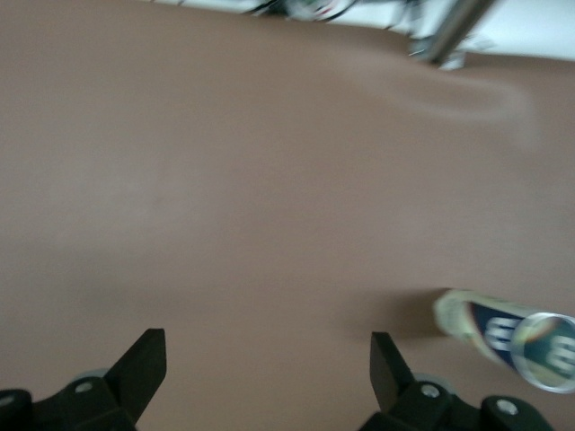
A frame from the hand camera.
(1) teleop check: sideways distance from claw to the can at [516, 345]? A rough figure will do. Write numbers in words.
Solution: right twenty-four centimetres
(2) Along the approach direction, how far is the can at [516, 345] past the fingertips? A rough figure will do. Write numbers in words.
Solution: seventeen centimetres
